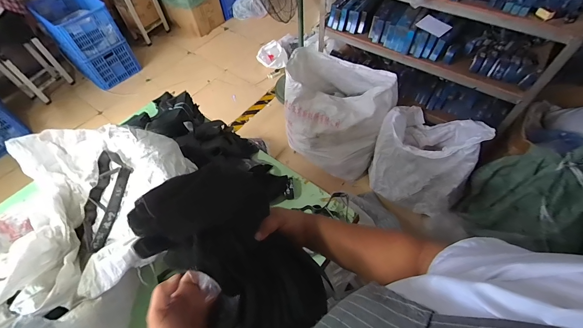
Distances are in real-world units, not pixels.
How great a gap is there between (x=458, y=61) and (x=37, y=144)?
1.61 metres

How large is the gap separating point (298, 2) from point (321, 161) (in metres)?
1.00

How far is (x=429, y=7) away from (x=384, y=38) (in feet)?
0.73

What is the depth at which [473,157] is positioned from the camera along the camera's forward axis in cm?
132.2

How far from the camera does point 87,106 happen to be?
2.38 m

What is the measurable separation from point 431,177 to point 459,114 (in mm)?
395

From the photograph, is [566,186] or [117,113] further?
[117,113]

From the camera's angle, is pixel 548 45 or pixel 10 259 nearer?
pixel 10 259

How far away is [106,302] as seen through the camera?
649 millimetres

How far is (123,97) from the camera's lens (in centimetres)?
244.2

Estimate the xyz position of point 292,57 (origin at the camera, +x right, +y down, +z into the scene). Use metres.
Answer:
(0.007, -0.595, 1.546)

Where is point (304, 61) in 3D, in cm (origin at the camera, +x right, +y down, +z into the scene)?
(7.9, -61.4, 166.0)

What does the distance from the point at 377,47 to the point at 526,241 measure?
3.842 feet

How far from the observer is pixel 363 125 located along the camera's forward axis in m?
1.51

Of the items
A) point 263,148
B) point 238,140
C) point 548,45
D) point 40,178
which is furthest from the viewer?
point 263,148

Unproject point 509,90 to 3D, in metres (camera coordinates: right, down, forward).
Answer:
(1.054, -0.358, 1.343)

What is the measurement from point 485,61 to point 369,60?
29.33 inches

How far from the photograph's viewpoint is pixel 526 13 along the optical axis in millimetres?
946

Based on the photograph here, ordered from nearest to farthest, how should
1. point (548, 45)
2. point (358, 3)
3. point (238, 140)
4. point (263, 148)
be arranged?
point (238, 140), point (548, 45), point (358, 3), point (263, 148)

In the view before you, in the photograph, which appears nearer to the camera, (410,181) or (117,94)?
(410,181)

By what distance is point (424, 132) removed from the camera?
5.148ft

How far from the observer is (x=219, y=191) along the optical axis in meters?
0.42

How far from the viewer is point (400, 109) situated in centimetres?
148.0
